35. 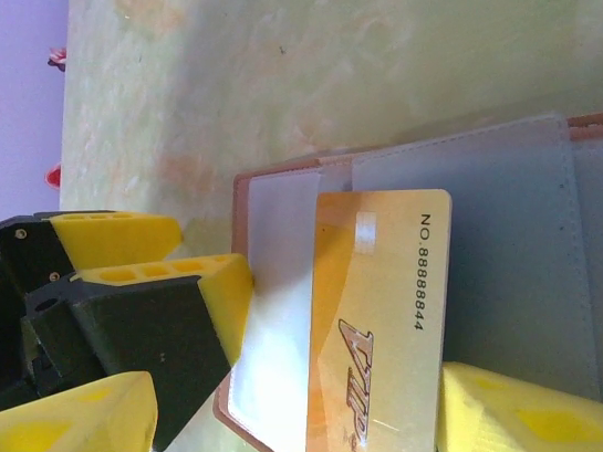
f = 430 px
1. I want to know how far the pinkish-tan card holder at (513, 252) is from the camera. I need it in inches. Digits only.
3.8
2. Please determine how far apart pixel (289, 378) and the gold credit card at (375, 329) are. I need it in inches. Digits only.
2.5
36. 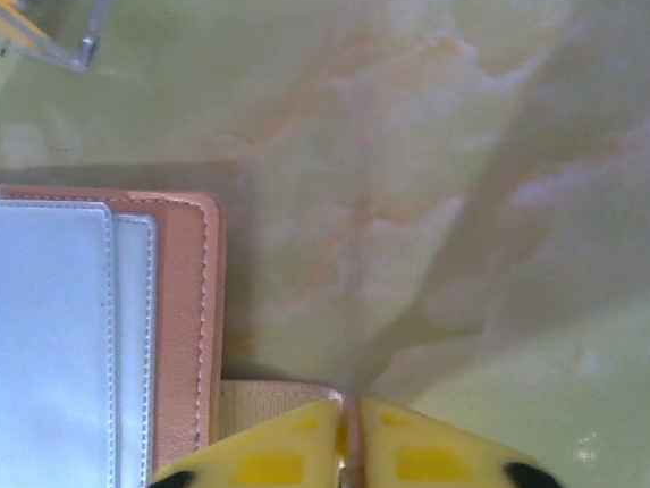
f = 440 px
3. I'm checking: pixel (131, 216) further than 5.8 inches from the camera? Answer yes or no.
no
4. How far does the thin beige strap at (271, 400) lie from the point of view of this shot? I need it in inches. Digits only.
4.0
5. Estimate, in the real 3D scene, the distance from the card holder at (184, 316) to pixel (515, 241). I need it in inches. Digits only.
2.8
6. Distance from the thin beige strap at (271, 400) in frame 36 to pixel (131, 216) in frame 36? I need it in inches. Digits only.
2.0
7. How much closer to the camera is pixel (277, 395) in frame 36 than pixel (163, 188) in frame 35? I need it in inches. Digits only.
6.2
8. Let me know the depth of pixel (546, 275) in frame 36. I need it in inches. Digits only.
3.5
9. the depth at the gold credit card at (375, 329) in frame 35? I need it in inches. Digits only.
4.1
